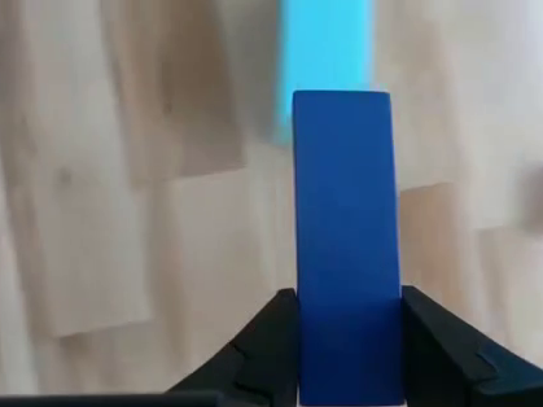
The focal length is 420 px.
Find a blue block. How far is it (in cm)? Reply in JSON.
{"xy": [344, 163], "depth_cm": 9.6}
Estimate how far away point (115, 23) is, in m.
0.16
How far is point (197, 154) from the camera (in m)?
0.16
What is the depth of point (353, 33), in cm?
14.0
